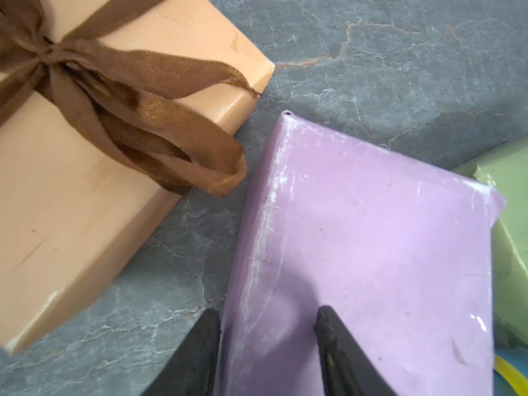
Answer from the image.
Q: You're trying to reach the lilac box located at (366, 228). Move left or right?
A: right
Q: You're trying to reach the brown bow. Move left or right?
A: left
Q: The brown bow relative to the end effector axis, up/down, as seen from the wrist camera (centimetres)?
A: 8 cm up
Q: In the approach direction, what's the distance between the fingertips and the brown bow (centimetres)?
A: 5 cm
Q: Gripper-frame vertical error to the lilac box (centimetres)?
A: 3 cm up
